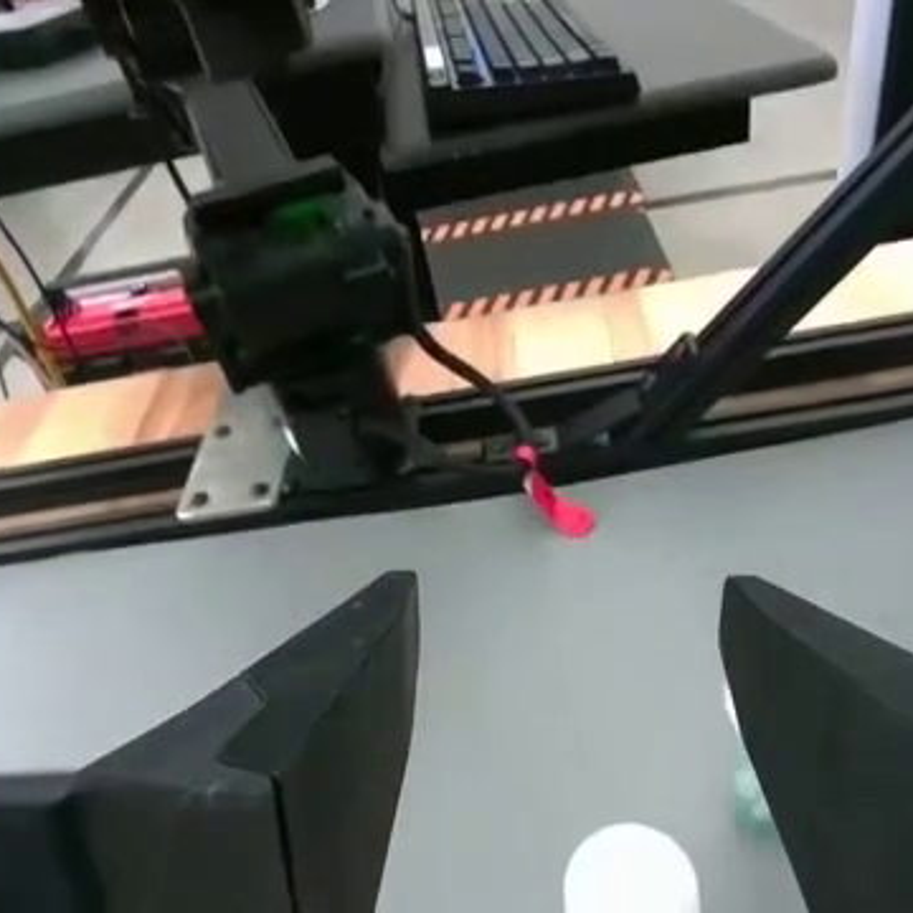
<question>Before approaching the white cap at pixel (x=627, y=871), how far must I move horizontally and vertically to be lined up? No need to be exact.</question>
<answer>Right by 2 cm, down by 10 cm</answer>
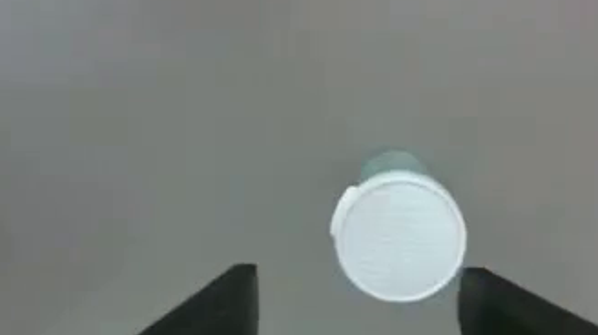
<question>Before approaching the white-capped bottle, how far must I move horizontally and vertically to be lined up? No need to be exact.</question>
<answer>Right by 1 cm, up by 0 cm</answer>
